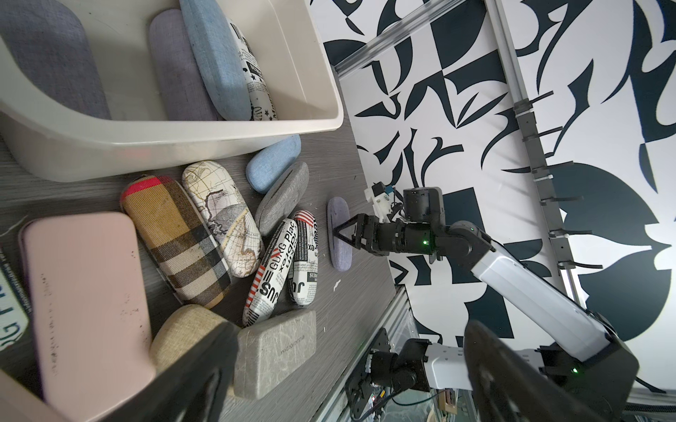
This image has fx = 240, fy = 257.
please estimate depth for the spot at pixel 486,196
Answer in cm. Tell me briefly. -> The spot at pixel 486,196 sits about 68.6cm away.
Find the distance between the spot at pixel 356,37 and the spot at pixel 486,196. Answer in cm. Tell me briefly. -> Best guess: 59.3cm.
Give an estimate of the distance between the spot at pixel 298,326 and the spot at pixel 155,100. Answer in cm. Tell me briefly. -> Just about 34.4cm.
